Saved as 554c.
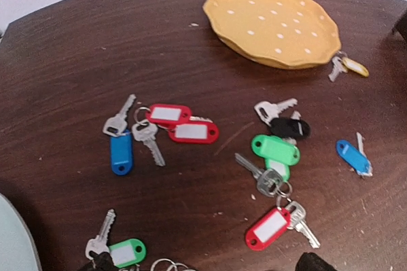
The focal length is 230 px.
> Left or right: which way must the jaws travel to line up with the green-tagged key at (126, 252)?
left
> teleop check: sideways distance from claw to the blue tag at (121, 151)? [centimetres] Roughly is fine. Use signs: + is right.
-9
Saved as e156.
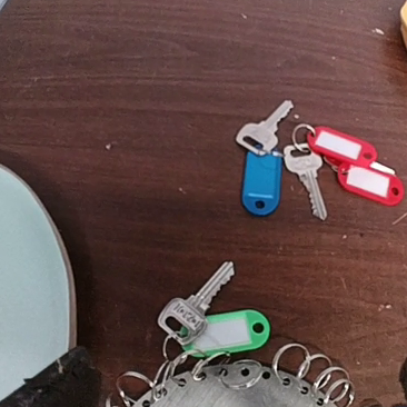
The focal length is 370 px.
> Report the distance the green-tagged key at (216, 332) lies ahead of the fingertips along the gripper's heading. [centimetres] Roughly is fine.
7
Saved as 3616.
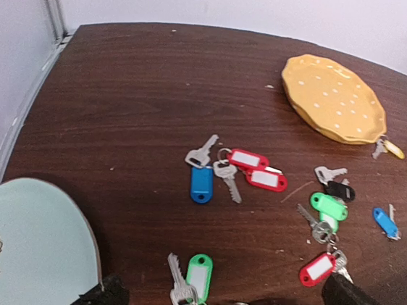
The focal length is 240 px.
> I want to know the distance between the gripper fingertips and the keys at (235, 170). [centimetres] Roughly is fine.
19
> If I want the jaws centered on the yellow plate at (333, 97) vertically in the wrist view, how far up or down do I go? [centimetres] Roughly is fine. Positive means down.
-4
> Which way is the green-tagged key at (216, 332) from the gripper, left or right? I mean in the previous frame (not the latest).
left
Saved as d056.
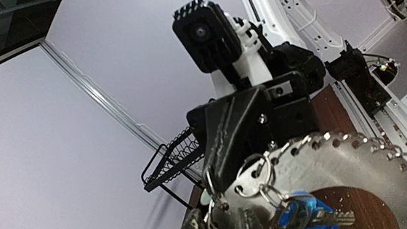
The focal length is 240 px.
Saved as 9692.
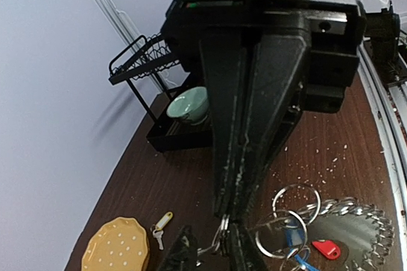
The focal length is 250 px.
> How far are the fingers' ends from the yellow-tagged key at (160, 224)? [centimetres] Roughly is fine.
43
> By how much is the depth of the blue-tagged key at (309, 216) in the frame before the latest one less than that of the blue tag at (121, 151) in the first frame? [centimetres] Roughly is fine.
11
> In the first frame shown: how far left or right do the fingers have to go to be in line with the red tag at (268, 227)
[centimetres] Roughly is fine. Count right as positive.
5
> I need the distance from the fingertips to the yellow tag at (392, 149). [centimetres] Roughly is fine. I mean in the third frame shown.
39
